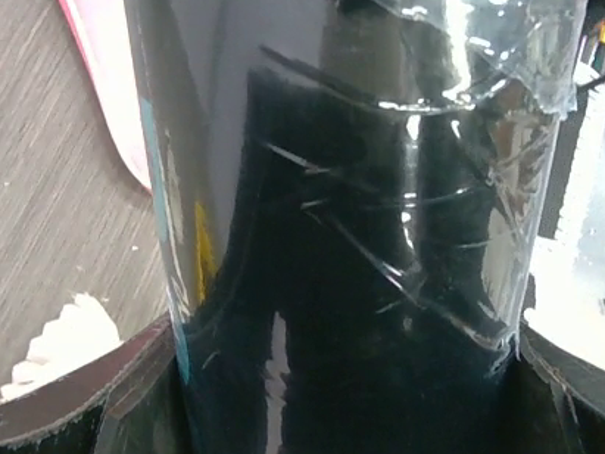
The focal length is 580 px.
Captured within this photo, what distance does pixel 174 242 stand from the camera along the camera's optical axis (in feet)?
0.289

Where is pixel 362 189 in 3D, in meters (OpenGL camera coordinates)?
(0.008, 0.005, -0.073)

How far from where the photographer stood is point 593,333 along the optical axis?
17.32 inches

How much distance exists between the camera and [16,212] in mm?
342

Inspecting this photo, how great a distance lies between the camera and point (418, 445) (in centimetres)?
9.3

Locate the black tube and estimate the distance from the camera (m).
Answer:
(354,257), 0.077 m

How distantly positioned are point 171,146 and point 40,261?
292 mm

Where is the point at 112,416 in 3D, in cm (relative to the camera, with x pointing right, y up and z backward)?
(-2.7, -2.7, -8.4)

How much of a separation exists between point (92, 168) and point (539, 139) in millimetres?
322

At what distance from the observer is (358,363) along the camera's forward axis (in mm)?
84

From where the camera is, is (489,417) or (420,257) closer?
(420,257)

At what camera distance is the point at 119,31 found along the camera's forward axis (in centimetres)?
36.5

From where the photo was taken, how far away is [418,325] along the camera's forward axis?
82 mm

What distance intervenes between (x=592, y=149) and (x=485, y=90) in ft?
1.539

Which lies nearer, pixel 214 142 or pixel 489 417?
pixel 214 142

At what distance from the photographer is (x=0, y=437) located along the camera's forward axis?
0.068 meters
